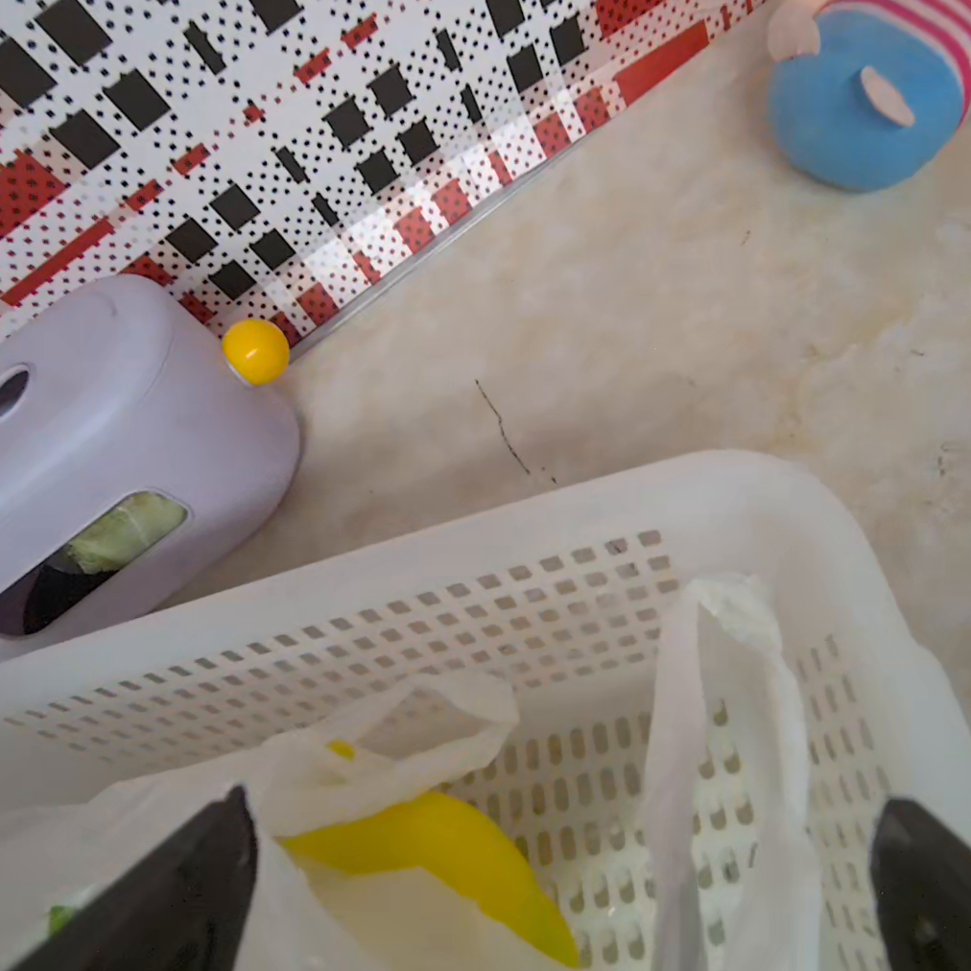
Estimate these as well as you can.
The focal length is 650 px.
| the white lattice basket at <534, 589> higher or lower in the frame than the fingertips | higher |
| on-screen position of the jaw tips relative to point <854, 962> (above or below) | above |
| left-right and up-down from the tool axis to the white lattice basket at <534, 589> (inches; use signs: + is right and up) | (-0.2, -1.5) |
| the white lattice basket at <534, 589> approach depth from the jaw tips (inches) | 4.3 |
